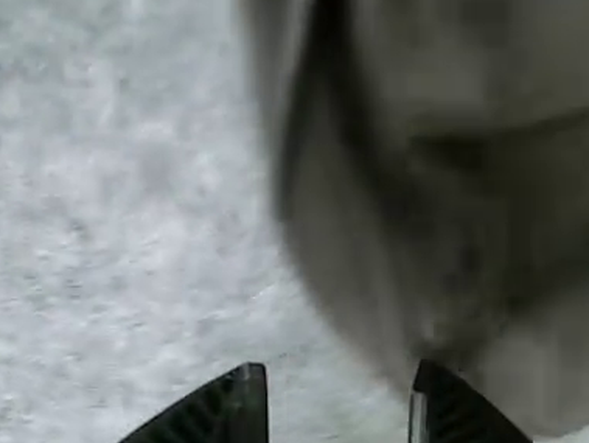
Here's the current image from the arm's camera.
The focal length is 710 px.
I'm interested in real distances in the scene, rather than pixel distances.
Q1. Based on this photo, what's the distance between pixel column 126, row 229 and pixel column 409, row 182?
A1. 5.5 cm

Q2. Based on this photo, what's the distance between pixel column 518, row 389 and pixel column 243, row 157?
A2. 8.0 cm

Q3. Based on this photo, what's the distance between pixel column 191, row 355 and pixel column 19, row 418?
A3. 4.5 cm

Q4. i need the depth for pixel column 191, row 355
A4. 15.3 cm

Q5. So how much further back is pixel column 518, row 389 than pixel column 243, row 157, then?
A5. 2.5 cm

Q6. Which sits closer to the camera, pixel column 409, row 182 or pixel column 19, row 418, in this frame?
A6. pixel column 409, row 182

